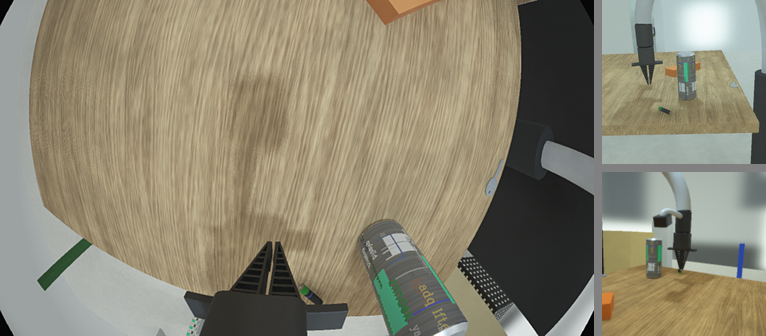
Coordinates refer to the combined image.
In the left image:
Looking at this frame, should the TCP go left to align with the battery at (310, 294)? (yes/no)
no
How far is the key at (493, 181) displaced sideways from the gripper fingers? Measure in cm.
right by 27.0 centimeters
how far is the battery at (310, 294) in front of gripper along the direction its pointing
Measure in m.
~0.035 meters
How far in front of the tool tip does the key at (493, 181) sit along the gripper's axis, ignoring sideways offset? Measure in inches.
~1.7 inches
